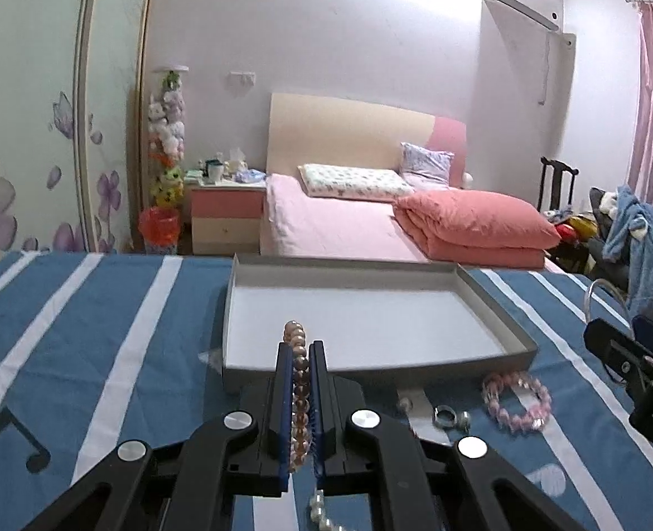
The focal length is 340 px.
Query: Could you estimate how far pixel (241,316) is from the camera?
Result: 0.36 meters.
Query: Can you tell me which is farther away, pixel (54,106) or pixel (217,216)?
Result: Pixel (217,216).
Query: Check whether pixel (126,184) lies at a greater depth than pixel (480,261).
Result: Yes.
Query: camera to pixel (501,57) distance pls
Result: 2.19 meters.
